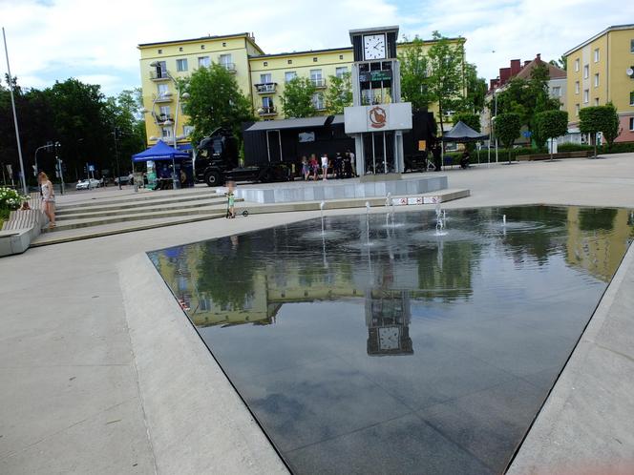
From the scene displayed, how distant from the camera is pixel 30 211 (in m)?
15.3

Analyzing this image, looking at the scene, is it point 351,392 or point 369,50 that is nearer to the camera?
point 351,392

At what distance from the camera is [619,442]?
302cm

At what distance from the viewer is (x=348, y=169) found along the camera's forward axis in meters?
33.3

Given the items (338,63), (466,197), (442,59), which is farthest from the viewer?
(338,63)

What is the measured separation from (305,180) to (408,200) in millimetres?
16729

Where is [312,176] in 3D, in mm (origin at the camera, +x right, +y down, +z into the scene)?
(-282, -3981, 33938)

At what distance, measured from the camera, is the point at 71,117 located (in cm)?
6869

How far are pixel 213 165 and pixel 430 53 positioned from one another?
30.4 m

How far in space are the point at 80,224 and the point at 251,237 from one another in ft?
24.5

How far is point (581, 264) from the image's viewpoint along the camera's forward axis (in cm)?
722

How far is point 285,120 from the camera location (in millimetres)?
35812

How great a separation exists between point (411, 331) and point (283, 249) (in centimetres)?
560

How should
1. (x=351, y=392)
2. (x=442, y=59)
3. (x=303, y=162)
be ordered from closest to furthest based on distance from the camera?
(x=351, y=392)
(x=303, y=162)
(x=442, y=59)

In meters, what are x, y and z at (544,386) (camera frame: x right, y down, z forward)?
(1.60, 1.05, 3.64)

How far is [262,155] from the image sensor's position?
114 ft

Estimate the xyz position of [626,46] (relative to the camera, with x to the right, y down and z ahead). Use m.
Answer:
(33.87, -20.92, 56.50)

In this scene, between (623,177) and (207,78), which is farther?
(207,78)

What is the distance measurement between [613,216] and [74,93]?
7376 cm

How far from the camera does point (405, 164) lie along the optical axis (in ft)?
119

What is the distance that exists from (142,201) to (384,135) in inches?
418

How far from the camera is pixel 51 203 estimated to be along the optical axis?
16.2 meters
